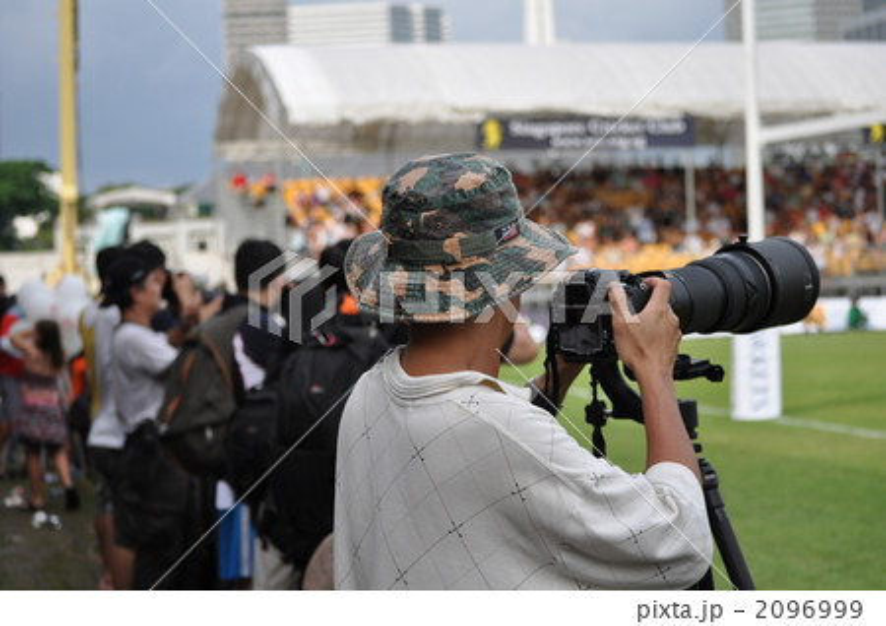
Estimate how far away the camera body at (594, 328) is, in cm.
200.0
